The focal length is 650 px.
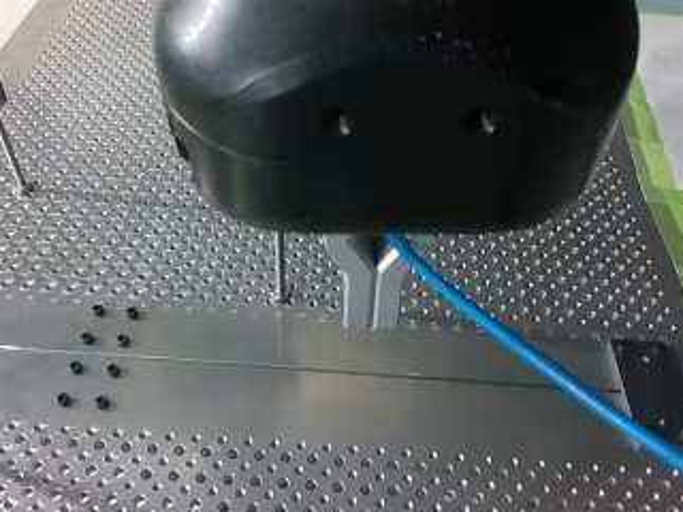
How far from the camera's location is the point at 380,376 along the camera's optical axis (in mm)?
535

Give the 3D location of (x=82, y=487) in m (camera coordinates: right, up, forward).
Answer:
(-0.185, -0.165, 0.456)

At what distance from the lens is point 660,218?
0.690m

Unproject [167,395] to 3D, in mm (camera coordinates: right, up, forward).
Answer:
(-139, -112, 511)

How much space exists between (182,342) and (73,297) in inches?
4.49

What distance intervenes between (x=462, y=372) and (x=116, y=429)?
0.280m

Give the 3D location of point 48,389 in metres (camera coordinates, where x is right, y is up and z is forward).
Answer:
(-0.234, -0.106, 0.509)

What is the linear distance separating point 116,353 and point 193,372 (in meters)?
0.069

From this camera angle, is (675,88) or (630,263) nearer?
(630,263)

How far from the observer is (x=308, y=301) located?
58.6 cm

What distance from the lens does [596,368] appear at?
0.554 m

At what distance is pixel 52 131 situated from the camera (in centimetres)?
74.1

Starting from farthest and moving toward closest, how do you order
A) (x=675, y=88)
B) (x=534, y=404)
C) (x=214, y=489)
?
(x=675, y=88) → (x=534, y=404) → (x=214, y=489)

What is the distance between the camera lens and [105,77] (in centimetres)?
82.0

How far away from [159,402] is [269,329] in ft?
0.366

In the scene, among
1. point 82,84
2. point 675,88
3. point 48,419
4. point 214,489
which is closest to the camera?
point 214,489

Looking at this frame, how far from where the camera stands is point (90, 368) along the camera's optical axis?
1.722 ft

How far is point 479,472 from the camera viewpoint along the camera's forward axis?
482 millimetres

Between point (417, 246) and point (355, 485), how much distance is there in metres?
0.257

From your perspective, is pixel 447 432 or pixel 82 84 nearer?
pixel 447 432

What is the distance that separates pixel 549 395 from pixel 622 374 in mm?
67

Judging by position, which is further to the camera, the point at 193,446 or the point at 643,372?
the point at 643,372

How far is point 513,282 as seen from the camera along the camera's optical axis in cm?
61.7
